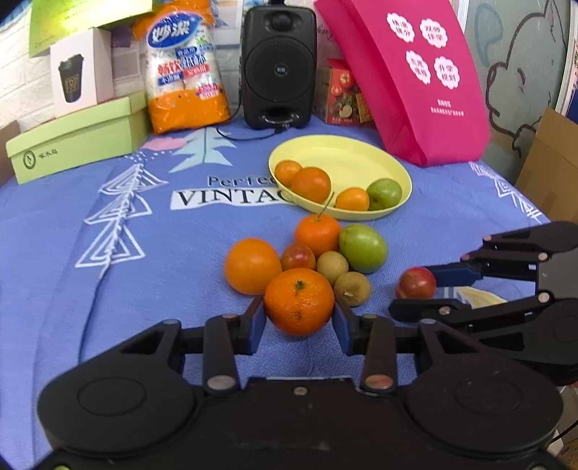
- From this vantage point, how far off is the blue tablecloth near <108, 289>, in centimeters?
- Roughly 17.9 centimeters
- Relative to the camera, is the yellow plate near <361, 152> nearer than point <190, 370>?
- No
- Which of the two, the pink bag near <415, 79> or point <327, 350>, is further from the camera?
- The pink bag near <415, 79>
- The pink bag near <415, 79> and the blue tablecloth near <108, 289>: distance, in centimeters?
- Roughly 52.0 centimeters
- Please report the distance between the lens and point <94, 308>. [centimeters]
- Roughly 16.3 centimeters
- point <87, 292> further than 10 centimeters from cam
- Yes
